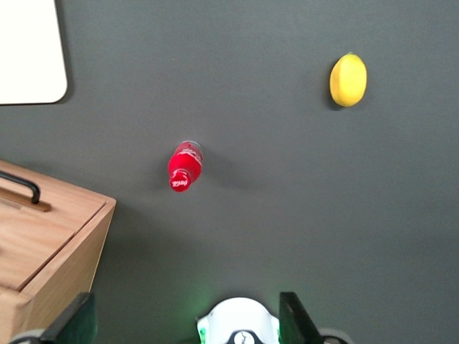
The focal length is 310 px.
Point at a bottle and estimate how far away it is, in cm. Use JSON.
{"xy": [184, 166], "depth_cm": 43.9}
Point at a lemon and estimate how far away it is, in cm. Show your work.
Position in the image: (348, 78)
Edges: (348, 54), (348, 106)
Span in the image = 106 - 54 = 52 px
Real span ≈ 8.4 cm
Depth = focal length * real span / span in the image = 310 * 8.4 / 52 = 50.1 cm
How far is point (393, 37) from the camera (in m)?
0.529
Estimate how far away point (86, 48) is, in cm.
53.1
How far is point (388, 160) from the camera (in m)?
0.589
